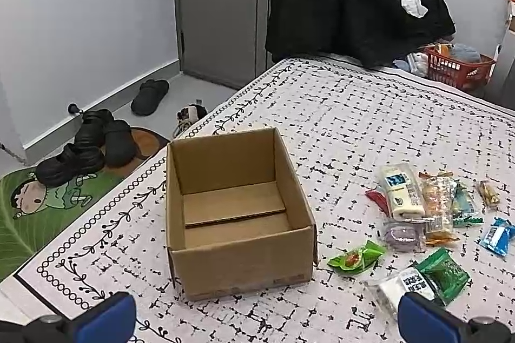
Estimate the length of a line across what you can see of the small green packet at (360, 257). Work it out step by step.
True size: about 7.0 cm
Edges: (334, 271), (384, 246)
Size in the image = sqrt((384 - 334)^2 + (271 - 246)^2) = 56 px
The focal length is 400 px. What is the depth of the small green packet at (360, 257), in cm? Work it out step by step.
Depth = focal length * true size / size in the image = 400 * 7.0 / 56 = 50.0 cm
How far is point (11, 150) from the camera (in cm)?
136.9
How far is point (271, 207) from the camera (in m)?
0.553
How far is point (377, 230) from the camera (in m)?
0.525
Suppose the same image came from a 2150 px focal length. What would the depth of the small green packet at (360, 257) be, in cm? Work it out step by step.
Depth = focal length * true size / size in the image = 2150 * 7.0 / 56 = 268.8 cm
